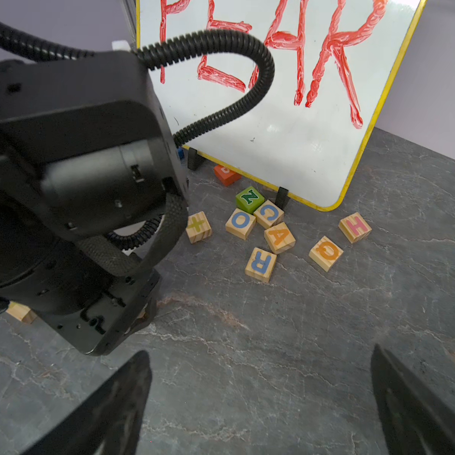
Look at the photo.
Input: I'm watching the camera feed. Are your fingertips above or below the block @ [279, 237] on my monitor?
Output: In the photo, the fingertips are below the block @ [279, 237].
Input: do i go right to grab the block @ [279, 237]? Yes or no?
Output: yes
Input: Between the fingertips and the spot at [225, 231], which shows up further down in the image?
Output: The fingertips are further down in the image.
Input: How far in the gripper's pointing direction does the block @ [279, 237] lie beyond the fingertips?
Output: 220 millimetres ahead.
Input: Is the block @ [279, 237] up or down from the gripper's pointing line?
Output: The gripper should go down.
